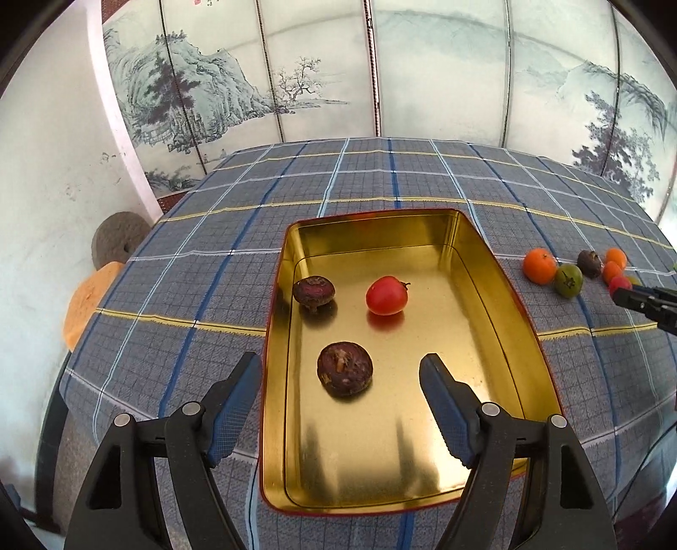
If the orange fruit near <539, 266> tows the red fruit near <386, 296> behind it, which way is the pair heading in the image, right or left?
1) left 2) right
2
Reading the picture like a line of English text, which of the orange fruit near <539, 266> or the red fruit near <386, 296> would you reach first?
1) the red fruit 2) the orange fruit
1
